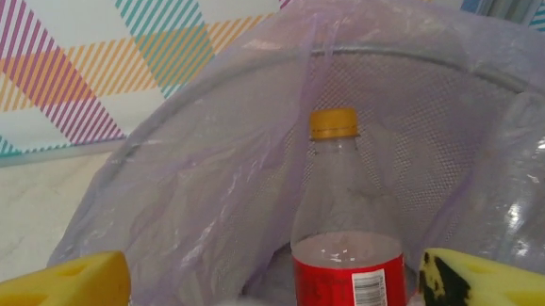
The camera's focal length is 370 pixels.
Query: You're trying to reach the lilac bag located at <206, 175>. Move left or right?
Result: left
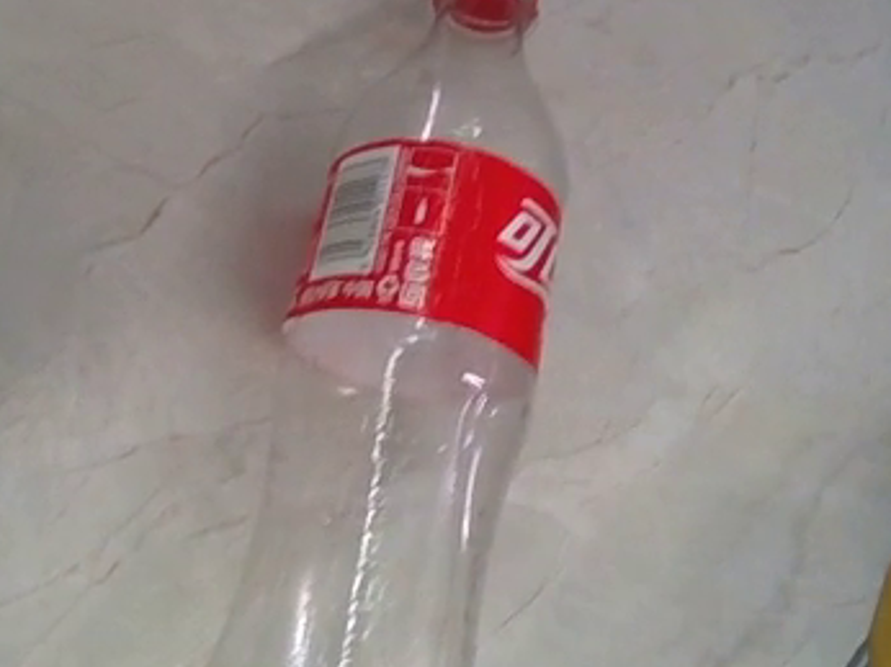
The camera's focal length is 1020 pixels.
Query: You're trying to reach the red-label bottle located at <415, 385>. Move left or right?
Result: right
